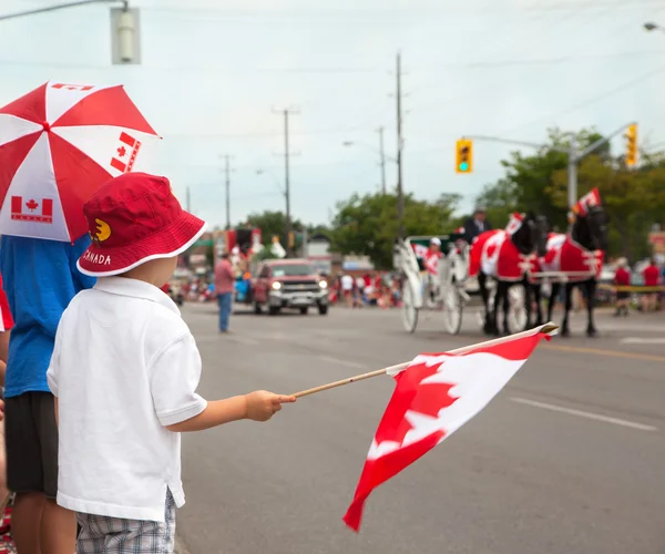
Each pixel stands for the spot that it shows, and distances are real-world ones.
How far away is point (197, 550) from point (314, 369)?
889cm

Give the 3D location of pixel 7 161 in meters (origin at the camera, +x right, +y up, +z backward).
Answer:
(-1.31, 0.47, -4.22)

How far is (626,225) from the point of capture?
66.4 m

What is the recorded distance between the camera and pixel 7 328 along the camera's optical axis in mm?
4590

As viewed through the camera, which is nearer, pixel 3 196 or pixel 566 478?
pixel 3 196

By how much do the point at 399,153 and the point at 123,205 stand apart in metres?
53.7

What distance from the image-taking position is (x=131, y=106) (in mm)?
4465

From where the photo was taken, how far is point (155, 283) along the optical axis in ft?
10.3

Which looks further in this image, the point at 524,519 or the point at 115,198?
the point at 524,519

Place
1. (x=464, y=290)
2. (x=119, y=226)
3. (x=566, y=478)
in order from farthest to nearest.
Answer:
1. (x=464, y=290)
2. (x=566, y=478)
3. (x=119, y=226)

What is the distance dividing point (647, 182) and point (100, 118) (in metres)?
53.9

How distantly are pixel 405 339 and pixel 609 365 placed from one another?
254 inches

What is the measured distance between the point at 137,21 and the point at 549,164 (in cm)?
5611

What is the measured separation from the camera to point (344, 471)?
7309mm

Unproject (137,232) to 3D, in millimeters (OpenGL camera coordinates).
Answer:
(-568, 131, -3062)

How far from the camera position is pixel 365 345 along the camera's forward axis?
18.9 metres

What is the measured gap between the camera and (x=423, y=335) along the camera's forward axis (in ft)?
71.3

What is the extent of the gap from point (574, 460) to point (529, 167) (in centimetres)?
6748

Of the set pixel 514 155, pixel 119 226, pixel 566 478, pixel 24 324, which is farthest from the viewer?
pixel 514 155

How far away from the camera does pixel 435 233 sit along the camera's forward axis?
242 ft

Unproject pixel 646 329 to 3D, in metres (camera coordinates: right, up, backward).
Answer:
(6.90, -1.16, -23.03)

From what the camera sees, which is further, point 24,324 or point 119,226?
point 24,324

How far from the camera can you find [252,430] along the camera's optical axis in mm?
9422
